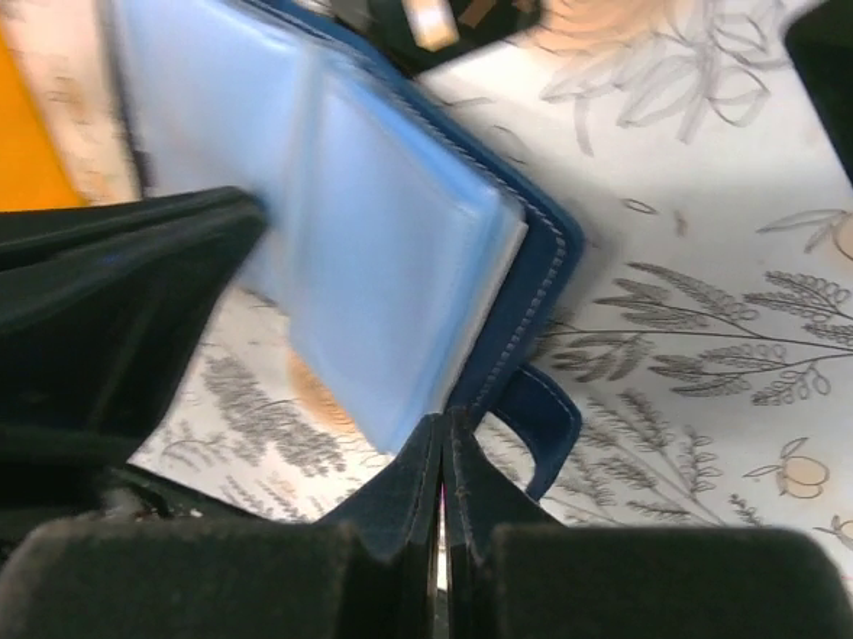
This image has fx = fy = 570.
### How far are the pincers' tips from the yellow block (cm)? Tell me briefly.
Approximately 20.6 centimetres.

